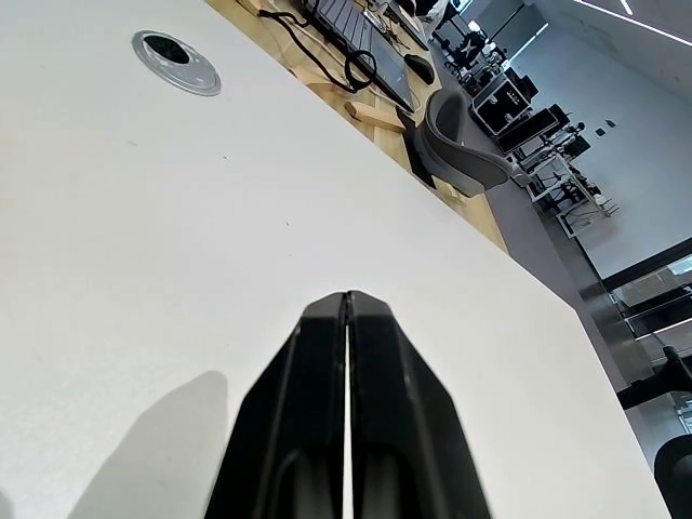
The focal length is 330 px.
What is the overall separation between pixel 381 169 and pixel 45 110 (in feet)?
0.91

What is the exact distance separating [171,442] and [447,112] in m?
0.55

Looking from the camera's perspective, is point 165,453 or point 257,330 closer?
point 165,453

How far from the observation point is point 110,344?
0.12 meters

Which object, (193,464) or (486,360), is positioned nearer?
(193,464)

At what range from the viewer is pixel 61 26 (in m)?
0.18

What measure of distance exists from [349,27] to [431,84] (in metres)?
0.45

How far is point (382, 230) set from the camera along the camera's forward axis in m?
0.29

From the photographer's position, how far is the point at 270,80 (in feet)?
0.99

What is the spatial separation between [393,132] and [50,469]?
49.9 cm

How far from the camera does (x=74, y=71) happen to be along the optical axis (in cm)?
16.8

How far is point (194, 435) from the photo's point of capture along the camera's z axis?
11.8cm

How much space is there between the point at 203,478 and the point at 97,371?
0.05m

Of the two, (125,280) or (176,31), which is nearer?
(125,280)

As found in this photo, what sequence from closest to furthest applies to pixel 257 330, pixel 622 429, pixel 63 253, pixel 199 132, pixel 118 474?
pixel 118 474
pixel 63 253
pixel 257 330
pixel 199 132
pixel 622 429

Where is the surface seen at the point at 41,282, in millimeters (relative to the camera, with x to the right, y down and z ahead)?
(-105, 1, 113)

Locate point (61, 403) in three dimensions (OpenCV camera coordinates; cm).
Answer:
(-8.7, 3.8, 10.0)

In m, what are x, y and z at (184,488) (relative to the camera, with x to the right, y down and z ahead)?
(-0.053, 0.069, 0.109)

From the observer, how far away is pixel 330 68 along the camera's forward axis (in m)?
0.46

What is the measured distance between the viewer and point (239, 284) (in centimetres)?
16.4

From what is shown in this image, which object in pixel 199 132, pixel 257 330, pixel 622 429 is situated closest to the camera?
pixel 257 330

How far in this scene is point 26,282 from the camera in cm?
11.1
